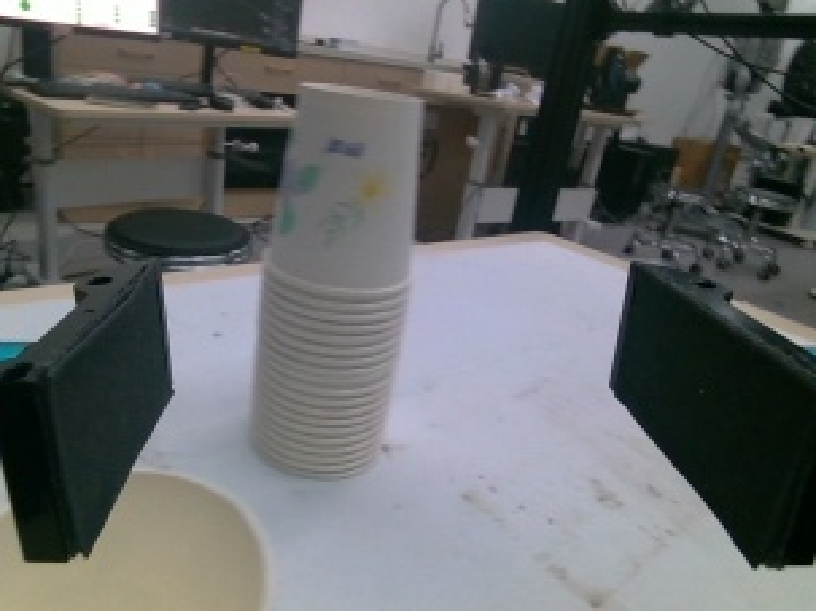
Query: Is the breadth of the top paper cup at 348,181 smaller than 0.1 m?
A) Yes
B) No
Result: A
